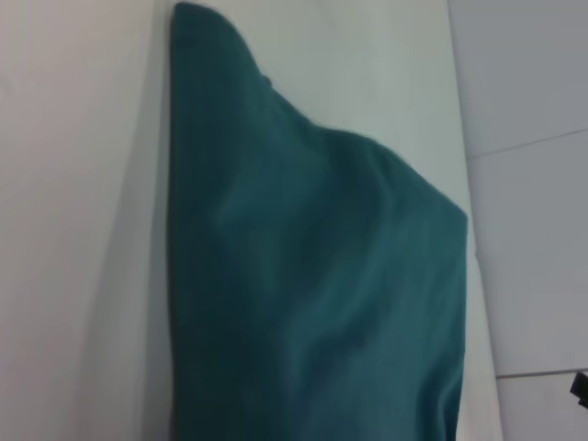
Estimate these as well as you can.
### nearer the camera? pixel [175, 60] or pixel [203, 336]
Pixel [203, 336]

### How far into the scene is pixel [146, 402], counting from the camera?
8 inches

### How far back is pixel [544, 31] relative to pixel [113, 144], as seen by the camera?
31 inches

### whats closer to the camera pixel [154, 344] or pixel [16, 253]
Pixel [16, 253]

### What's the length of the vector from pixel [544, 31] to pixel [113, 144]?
39 inches

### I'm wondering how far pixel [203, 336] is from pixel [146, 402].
1 inch

